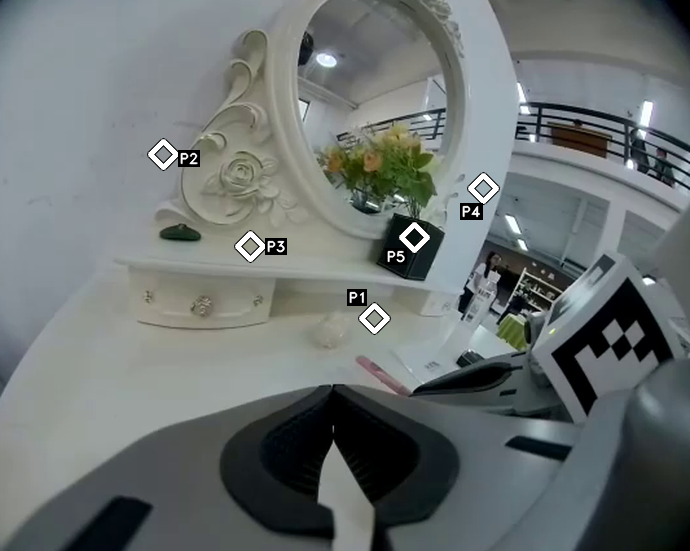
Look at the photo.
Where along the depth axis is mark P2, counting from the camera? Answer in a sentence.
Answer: Its depth is about 19.9 centimetres.
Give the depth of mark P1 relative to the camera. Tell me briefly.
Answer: Estimated at 38.9 centimetres.
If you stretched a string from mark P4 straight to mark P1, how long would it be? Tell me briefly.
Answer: Roughly 77.0 centimetres in a straight line.
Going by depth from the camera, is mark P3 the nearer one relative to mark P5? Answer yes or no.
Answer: Yes
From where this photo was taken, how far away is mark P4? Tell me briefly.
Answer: 71.6 centimetres, roughly.
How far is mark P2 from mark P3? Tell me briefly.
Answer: approx 20.3 centimetres
